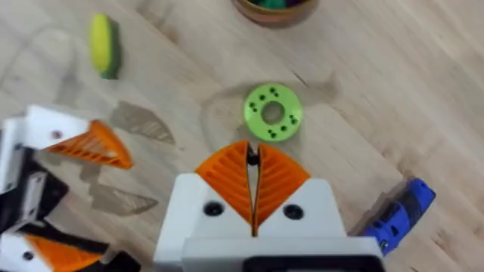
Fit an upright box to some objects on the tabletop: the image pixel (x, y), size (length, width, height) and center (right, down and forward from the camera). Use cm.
yellow green sponge: [105, 46], [8.8, 3.4, 3.2], [-19.8, -13.0, 40.6] cm
green ring: [263, 94], [9.0, 8.6, 2.2], [4.9, -3.7, 43.6] cm
blue tool: [392, 224], [12.9, 5.1, 4.1], [26.1, 13.0, 46.3] cm

